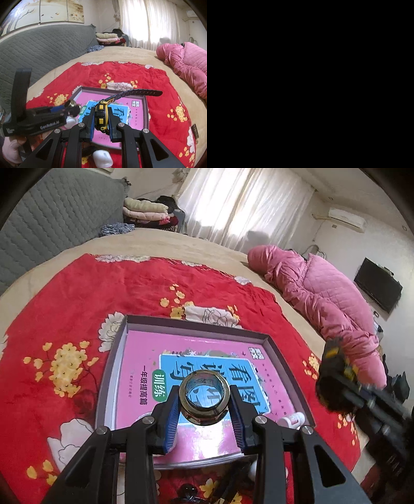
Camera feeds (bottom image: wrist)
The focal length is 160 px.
Farther one, the pink quilted coat at [323, 292] or the pink book at [145, 354]? Answer in a sentence. Of the pink quilted coat at [323, 292] and the pink book at [145, 354], the one sitting further away is the pink quilted coat.
In terms of distance from the camera, does the red floral cloth at [77, 302] exceed the small white bottle at [293, 420]? yes
distance from camera to the surface at [106, 293]? Answer in a sentence. By my estimate, the surface at [106, 293] is 29.9 cm from the camera.
Which of these two is further from the camera: the watch at [336, 358], the surface at [146, 276]? Answer in a sentence. In this photo, of the watch at [336, 358] and the surface at [146, 276], the more distant one is the surface at [146, 276].
Quick one: depth of the grey open box at [285, 372]? Answer in a sentence. Looking through the camera, the grey open box at [285, 372] is about 28.2 cm away.
Looking from the camera, how much further away is the surface at [272, 241] than the surface at [212, 445]? Answer in a sentence. Measured from the camera, the surface at [272, 241] sits behind the surface at [212, 445] by 211.1 cm.
30 cm: is the surface at [80, 390] farther than that from the camera? no
Looking at this photo, what's the depth of the surface at [223, 242]? Answer in a sentence. The depth of the surface at [223, 242] is 225.6 cm.
